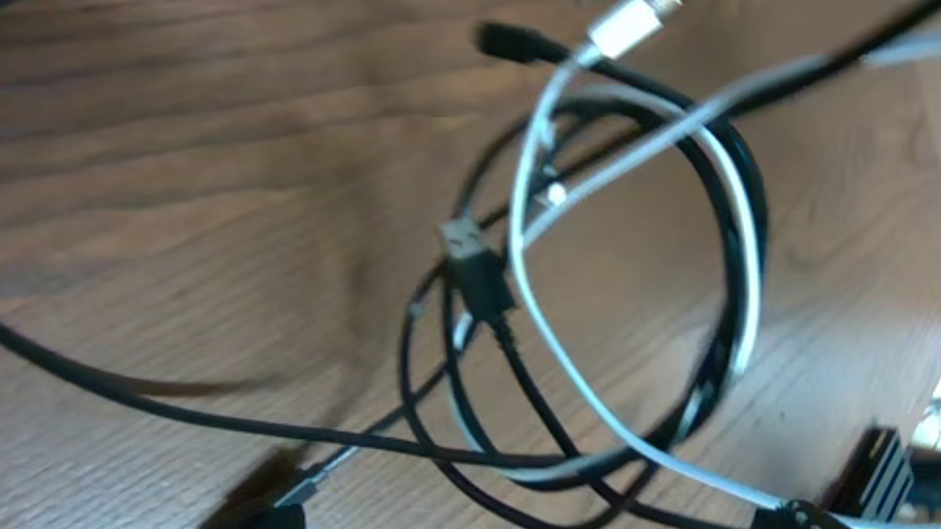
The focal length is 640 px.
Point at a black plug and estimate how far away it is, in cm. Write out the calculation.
Pixel: (475, 264)
Edges: (448, 223), (503, 317)
Size in pixels = √((503 − 448)² + (317 − 223)²) = 109 px
Actual size ≈ 3.5 cm
Distance from the camera = focal length × actual size ÷ size in pixels = 640 × 3.5 ÷ 109 = 20.6 cm
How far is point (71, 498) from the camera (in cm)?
19.8
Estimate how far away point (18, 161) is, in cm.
19.5
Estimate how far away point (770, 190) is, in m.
0.49
